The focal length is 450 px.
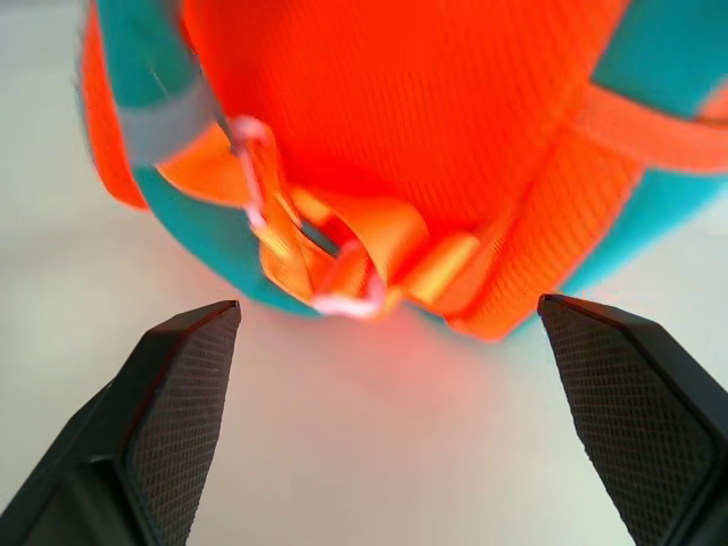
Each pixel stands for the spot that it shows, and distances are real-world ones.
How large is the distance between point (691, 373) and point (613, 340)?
1.2 cm

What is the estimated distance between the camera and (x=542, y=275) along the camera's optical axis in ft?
0.41

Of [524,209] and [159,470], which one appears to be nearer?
[159,470]

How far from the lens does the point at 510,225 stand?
0.402 ft

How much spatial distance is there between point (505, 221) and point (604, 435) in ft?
0.20

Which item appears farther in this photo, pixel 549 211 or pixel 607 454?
pixel 549 211

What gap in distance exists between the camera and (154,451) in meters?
0.06

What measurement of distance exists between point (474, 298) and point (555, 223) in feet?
0.12

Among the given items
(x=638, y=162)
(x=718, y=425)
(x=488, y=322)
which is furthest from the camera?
(x=488, y=322)

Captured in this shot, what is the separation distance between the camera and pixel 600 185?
0.10 meters

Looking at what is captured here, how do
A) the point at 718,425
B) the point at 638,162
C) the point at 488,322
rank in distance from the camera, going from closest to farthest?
the point at 718,425 → the point at 638,162 → the point at 488,322

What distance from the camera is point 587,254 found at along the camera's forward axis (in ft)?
0.38

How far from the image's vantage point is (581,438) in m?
0.09

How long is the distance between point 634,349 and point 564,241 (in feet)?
0.16

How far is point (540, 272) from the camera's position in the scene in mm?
124

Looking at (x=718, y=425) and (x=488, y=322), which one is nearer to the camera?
(x=718, y=425)

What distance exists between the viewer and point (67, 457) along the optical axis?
57 mm

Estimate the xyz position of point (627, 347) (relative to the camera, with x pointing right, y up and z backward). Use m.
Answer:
(0.044, -0.012, -0.073)

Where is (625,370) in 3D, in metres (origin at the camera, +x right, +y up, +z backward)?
(0.044, -0.016, -0.072)

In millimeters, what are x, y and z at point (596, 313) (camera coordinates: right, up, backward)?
(44, -8, -82)

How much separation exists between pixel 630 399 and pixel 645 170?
5.5cm

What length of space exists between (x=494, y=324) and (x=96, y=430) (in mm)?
115

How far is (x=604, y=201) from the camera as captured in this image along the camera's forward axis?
4.12 inches
